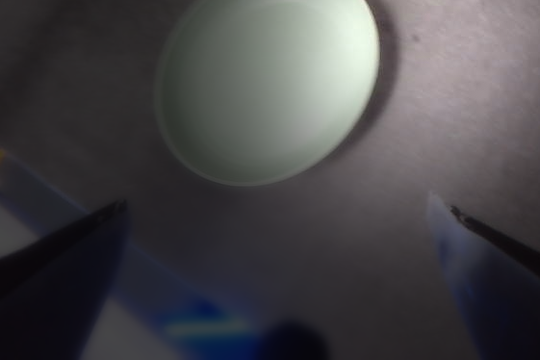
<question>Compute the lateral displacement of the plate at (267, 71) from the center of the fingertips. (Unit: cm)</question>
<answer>1.4 centimeters to the left</answer>
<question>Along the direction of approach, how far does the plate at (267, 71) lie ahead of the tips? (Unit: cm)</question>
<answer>~25.6 centimeters</answer>
